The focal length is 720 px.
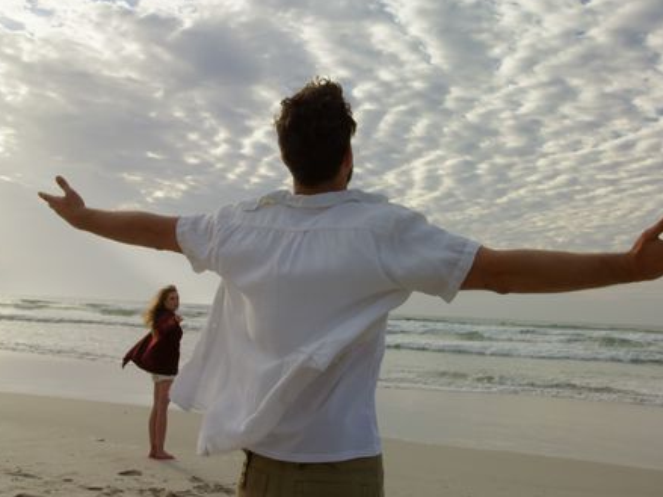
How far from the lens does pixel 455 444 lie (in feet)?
28.5

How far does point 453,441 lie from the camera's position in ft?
29.2

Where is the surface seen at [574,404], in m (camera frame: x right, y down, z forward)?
(4.15, 2.65, 12.37)

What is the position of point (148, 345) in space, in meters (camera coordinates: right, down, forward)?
(-1.91, 1.01, 7.53)

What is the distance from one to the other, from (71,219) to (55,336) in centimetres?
2443

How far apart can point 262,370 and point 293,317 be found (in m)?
0.16

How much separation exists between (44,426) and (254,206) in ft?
25.4

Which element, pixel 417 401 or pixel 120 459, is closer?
pixel 120 459

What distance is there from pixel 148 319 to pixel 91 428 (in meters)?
2.07

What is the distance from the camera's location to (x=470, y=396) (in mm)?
12896

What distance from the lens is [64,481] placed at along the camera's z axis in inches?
237

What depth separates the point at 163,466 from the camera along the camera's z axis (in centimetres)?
690

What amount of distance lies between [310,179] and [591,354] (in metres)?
23.1

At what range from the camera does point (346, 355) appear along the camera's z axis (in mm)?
1688

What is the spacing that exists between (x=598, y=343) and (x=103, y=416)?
21.7 m

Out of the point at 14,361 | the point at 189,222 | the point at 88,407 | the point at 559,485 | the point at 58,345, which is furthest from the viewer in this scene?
the point at 58,345

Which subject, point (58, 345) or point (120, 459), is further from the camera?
point (58, 345)

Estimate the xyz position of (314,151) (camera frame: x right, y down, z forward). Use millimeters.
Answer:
(-40, -233, 1745)

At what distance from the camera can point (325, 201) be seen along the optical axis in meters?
1.74

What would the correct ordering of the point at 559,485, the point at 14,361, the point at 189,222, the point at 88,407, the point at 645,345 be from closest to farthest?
the point at 189,222
the point at 559,485
the point at 88,407
the point at 14,361
the point at 645,345

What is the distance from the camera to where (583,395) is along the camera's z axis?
13.6 metres

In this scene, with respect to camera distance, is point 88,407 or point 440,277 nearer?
point 440,277

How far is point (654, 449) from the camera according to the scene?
8.87 meters
